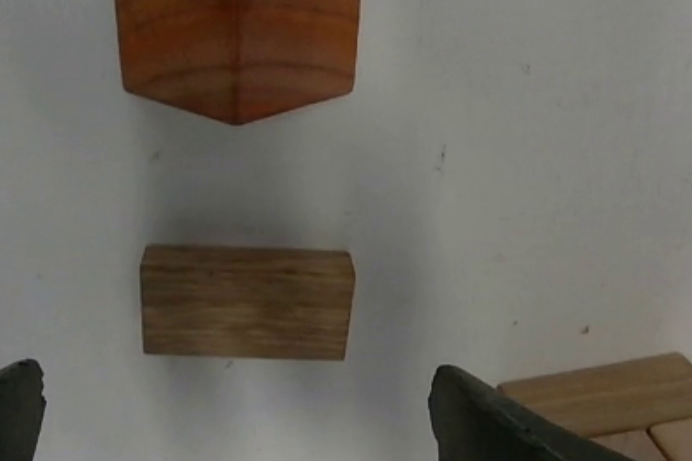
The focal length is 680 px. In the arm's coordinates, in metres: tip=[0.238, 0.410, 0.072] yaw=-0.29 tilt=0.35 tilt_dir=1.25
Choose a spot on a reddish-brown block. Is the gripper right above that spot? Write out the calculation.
Reddish-brown block: at (239, 44)
Where the gripper would land: (241, 272)
Gap right in the picture ≈ 0.001 m
Gap up in the picture ≈ 0.063 m
Picture right, in the arm's axes = (cos(yaw), sin(yaw)) = (cos(-0.29), sin(-0.29)) = (0.958, -0.286)
Picture up, in the arm's axes = (-sin(yaw), cos(yaw)) = (0.286, 0.958)
Move = gap right × picture right + gap up × picture up = 0.001 × (0.958, -0.286) + 0.063 × (0.286, 0.958) = (0.019, 0.060) m
Target = tip + move = (0.238, 0.410) + (0.019, 0.060) = (0.257, 0.470) m
Length of the move = √(0.019² + 0.060²) = 0.063 m
Lined up (within 0.02 m)? 0.063 ≥ 0.02, so no
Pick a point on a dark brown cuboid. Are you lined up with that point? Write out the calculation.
Dark brown cuboid: at (247, 304)
Where the gripper would land: (241, 272)
Gap right in the picture ≈ 0.002 m
Gap up in the picture ≈ -0.010 m
Picture right, in the arm's axes = (cos(yaw), sin(yaw)) = (cos(-0.29), sin(-0.29)) = (0.958, -0.286)
Picture up, in the arm's axes = (-sin(yaw), cos(yaw)) = (0.286, 0.958)
Move = gap right × picture right + gap up × picture up = 0.002 × (0.958, -0.286) + (-0.010) × (0.286, 0.958) = (-0.001, -0.010) m
Target = tip + move = (0.238, 0.410) + (-0.001, -0.010) = (0.237, 0.400) m
Length of the move = √((-0.001)² + (-0.010)²) = 0.010 m
Lined up (within 0.02 m)? 0.010 < 0.02, so yes
